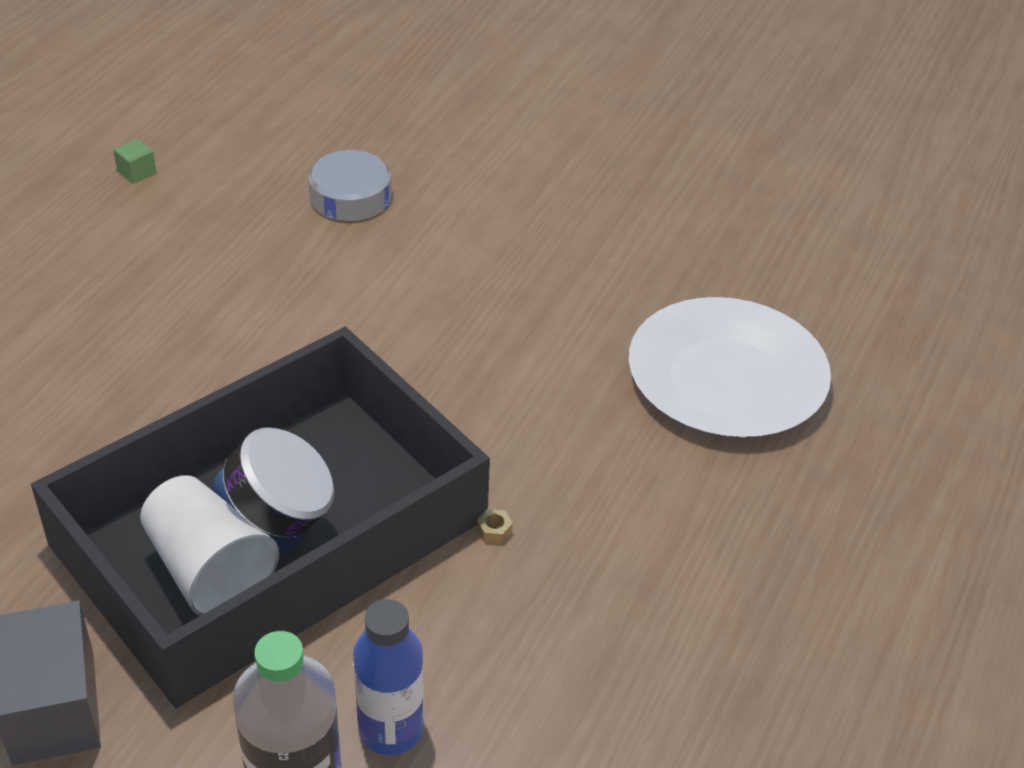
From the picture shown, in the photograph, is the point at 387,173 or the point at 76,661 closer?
the point at 76,661

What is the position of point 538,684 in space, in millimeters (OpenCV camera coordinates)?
(20, 229, 1121)

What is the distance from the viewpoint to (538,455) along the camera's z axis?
50.83 inches

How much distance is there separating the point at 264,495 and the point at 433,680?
0.191 meters

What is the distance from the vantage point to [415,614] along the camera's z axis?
1163mm

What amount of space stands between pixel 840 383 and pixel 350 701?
1.830 feet

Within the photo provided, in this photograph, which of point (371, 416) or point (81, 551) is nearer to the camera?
point (81, 551)

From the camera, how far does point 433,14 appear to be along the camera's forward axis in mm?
1816

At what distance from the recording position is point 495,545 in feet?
3.991

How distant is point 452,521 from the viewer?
3.944ft

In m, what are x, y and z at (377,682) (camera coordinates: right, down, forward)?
(-0.092, 0.205, 1.009)

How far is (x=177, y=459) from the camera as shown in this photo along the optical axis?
1231mm

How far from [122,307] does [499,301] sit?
0.362 meters

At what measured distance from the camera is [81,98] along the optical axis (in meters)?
1.658

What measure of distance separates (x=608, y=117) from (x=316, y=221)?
373 millimetres

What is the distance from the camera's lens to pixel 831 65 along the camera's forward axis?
176.6 cm

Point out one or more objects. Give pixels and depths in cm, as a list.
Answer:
- bottle (388, 680): 100.7 cm

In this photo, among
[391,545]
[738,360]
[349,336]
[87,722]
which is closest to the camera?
[87,722]
